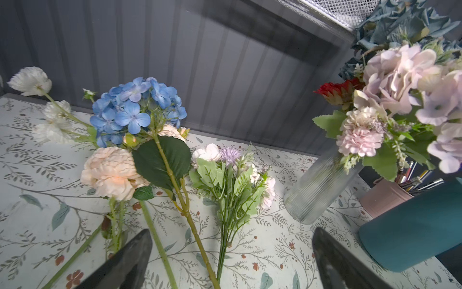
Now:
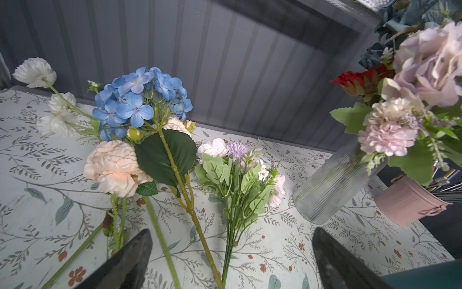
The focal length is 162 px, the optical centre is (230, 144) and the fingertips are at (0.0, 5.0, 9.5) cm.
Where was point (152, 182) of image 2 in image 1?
[148, 186]
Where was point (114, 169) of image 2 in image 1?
[112, 174]
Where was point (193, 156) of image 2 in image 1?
[188, 161]
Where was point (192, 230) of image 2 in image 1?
[187, 232]
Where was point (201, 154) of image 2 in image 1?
[196, 159]
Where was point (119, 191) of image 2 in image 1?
[118, 194]
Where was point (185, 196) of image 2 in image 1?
[180, 199]
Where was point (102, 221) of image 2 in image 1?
[99, 225]
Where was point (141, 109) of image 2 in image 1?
[138, 116]
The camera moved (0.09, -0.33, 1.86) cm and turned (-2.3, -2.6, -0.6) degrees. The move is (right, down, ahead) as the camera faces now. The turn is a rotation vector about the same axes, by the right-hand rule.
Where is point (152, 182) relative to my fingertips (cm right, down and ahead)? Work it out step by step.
Match in image 1: (148, 186)
Lens distortion: small
Corrected for the turn = (148, 186) rotated by (2.3, 2.6, 0.6) degrees = (157, 178)
Parallax in x = 157 - 152 = 5 px, too small to triangulate
Estimated depth ≈ 27.8 cm
Right of the camera ≈ -13.4 cm
Down from the camera ≈ 6.1 cm
From the fingertips = (right, down, depth) - fingertips = (-13.4, 6.1, 27.8) - (0.0, 5.0, 9.5) = (-13.4, 1.1, 18.3) cm
Would the fingertips close on that exact spot? no
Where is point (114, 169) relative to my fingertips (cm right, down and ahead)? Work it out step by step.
Match in image 1: (112, 174)
Lens distortion: small
Corrected for the turn = (112, 174) rotated by (2.3, 2.6, 0.6) degrees = (123, 165)
Parallax in x = 123 - 114 = 9 px, too small to triangulate
Estimated depth ≈ 21.8 cm
Right of the camera ≈ -15.7 cm
Down from the camera ≈ 3.2 cm
From the fingertips = (right, down, depth) - fingertips = (-15.7, 3.2, 21.8) - (0.0, 5.0, 9.5) = (-15.7, -1.8, 12.3) cm
Would the fingertips close on that exact spot? no
